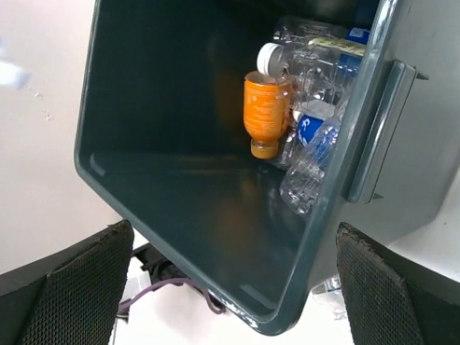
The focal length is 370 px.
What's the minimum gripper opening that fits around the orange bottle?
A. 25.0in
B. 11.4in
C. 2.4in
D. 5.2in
C.

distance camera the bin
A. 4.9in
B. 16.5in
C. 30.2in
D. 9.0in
B.

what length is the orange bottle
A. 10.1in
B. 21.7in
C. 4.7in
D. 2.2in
C.

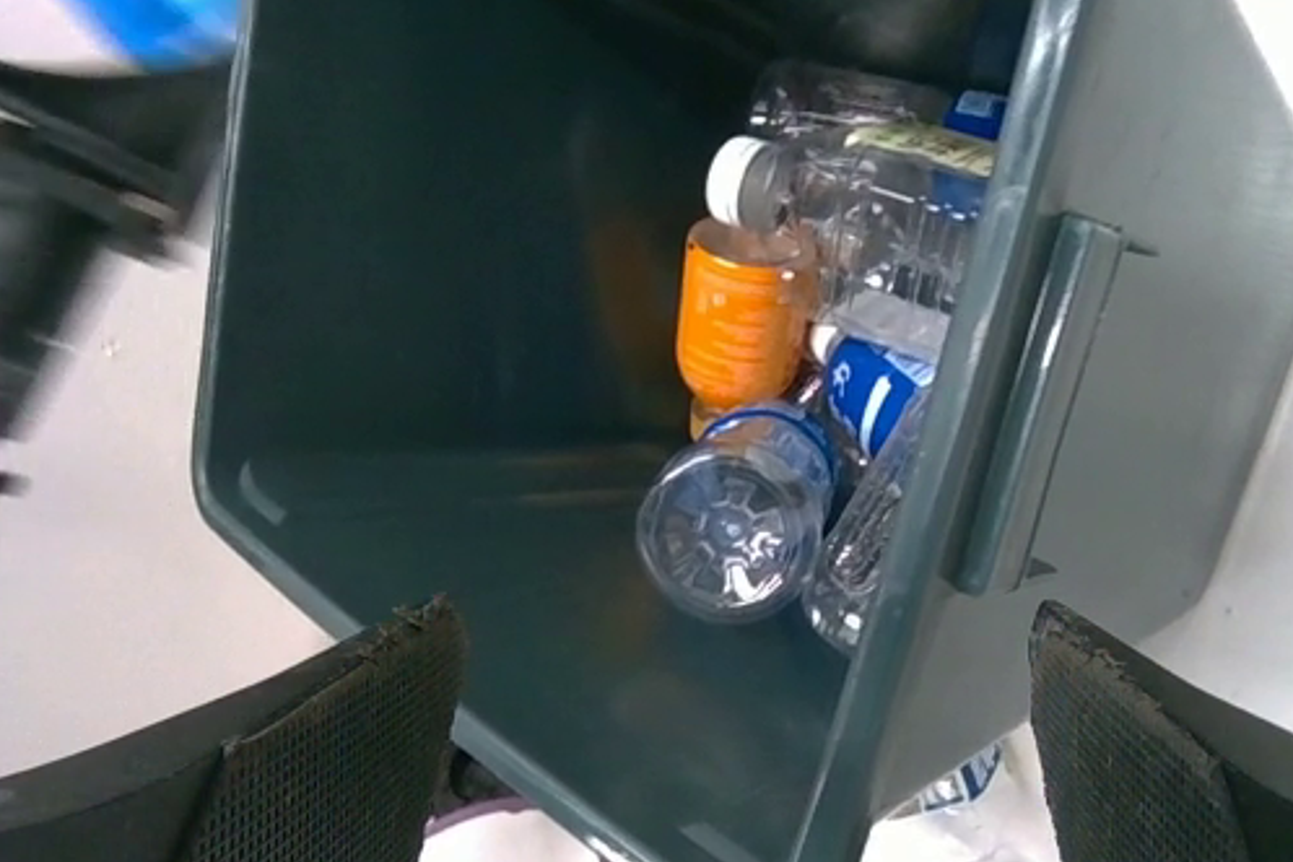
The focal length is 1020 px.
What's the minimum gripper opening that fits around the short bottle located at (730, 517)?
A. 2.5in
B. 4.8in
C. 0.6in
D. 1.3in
A.

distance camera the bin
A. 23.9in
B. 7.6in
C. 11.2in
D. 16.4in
D.

